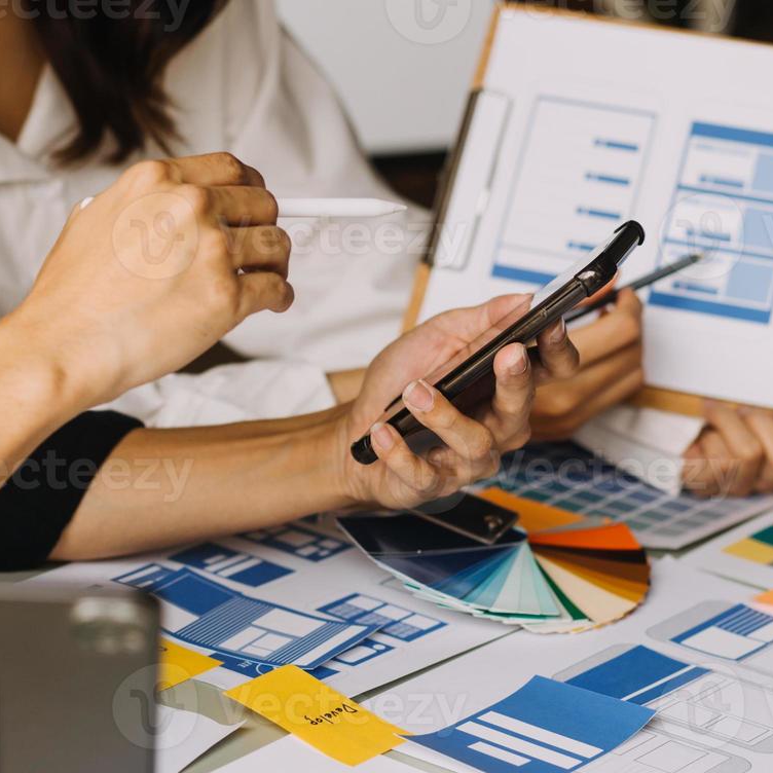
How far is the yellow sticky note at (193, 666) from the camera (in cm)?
156.1
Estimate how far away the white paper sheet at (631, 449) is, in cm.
179.6
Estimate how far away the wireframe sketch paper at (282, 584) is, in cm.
161.8
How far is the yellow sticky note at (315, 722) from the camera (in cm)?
151.6
